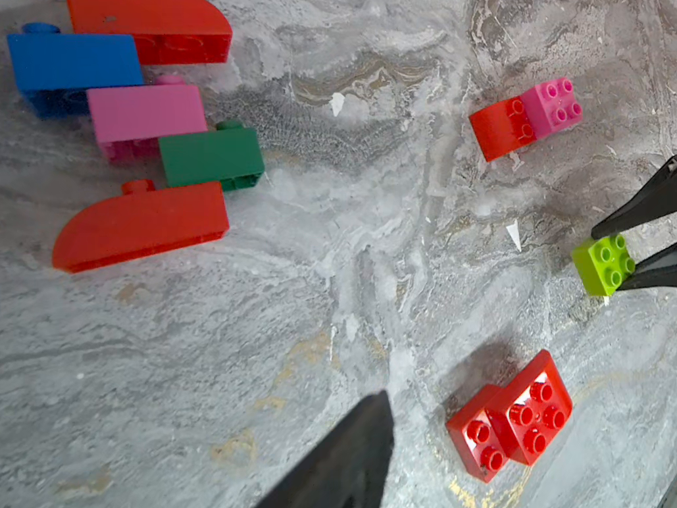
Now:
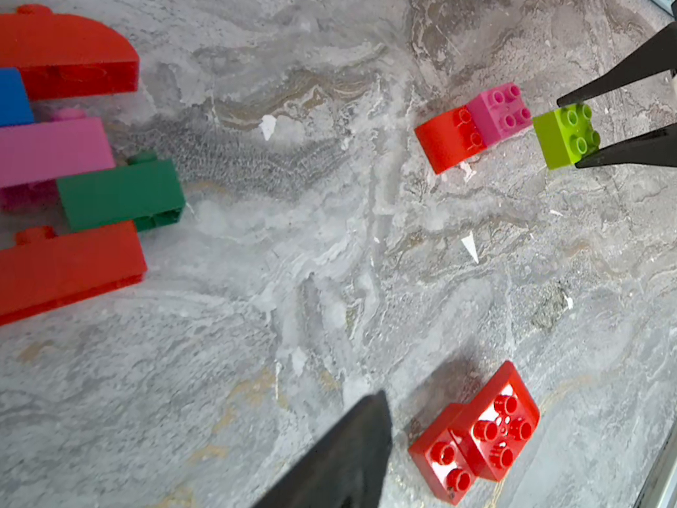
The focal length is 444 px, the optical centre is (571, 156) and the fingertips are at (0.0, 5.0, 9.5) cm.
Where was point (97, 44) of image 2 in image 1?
[198, 17]
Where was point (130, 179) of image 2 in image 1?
[219, 143]
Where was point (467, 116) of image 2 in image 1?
[520, 107]
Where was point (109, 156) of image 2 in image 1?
[203, 120]
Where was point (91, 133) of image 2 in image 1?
[188, 98]
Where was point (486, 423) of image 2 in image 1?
[521, 407]
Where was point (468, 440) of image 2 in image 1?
[503, 421]
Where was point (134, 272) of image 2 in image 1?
[216, 229]
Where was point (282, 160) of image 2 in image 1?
[348, 136]
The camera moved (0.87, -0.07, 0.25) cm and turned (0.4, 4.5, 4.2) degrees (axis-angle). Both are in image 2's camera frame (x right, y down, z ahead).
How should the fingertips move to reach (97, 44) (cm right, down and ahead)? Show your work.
In image 1: (198, 17)
Lens distortion: small
Corrected for the turn = (198, 17) rotated by (-0.4, -4.5, -4.2) degrees = (125, 41)
Disparity in x = 125 - 97 = 28 px
Pixels from centre = 125 - 571 = -446 px
Depth = (focal length · move right - pixels from centre · move ahead) / disparity = (444 · 0.87 - (-446) · 0.25) / 28 = (386.28 - (-111.5)) / 28 = 497.78 / 28 = 17.8 cm
Right of the camera ≈ -19.1 cm
Down from the camera ≈ -4.3 cm
Offset = (right, down, depth) - fingertips = (-19.1, -4.3, 17.8) - (0.0, 5.0, 9.5) = (-19.1, -9.3, 8.3) cm
Between the fingers? no
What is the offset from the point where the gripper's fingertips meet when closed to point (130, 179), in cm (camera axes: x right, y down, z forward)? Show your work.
In image 1: (219, 143)
Lens distortion: small
Corrected for the turn = (219, 143) rotated by (-0.4, -4.5, -4.2) degrees = (158, 174)
Disparity in x = 158 - 130 = 28 px
Pixels from centre = 158 - 571 = -413 px
Depth = (focal length · move right - pixels from centre · move ahead) / disparity = (444 · 0.87 - (-413) · 0.25) / 28 = (386.28 - (-103.25)) / 28 = 489.53 / 28 = 17.5 cm
Right of the camera ≈ -17.5 cm
Down from the camera ≈ 0.8 cm
Offset = (right, down, depth) - fingertips = (-17.5, 0.8, 17.5) - (0.0, 5.0, 9.5) = (-17.5, -4.2, 8.0) cm
Between the fingers? no
